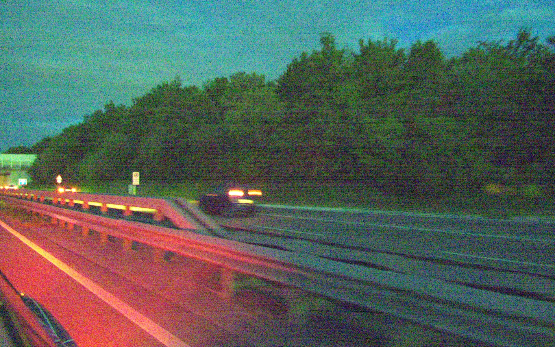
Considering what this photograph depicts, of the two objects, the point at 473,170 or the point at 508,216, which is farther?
the point at 473,170

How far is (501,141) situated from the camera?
17.3 meters

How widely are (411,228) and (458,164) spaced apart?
9537 millimetres

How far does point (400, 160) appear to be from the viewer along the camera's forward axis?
19410mm

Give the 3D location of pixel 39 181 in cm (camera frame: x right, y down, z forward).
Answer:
(-5844, 224, 7223)

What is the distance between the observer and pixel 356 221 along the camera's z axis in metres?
12.1

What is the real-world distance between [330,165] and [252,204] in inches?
498

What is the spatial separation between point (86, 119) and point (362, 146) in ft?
238

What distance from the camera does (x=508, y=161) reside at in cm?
2013

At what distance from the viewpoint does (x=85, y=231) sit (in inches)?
340

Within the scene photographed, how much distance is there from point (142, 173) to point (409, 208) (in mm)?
40382

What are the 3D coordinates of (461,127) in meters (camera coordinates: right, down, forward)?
(12.56, -2.94, 19.22)

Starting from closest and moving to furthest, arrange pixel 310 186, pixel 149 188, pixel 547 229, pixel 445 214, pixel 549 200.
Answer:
pixel 547 229 < pixel 445 214 < pixel 549 200 < pixel 310 186 < pixel 149 188

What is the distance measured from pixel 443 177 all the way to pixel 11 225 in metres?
20.4

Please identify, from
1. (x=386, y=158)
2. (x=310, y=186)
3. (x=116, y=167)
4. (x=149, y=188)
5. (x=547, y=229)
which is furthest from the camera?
(x=116, y=167)

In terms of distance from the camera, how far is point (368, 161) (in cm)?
1997

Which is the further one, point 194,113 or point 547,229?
point 194,113

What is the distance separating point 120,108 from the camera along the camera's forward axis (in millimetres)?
71640

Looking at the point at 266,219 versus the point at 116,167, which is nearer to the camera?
the point at 266,219

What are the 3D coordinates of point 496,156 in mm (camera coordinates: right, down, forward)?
(13936, -970, 17983)

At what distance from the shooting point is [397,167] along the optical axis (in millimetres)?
19099

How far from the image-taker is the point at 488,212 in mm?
16213

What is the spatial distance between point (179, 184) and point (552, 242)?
3398 cm
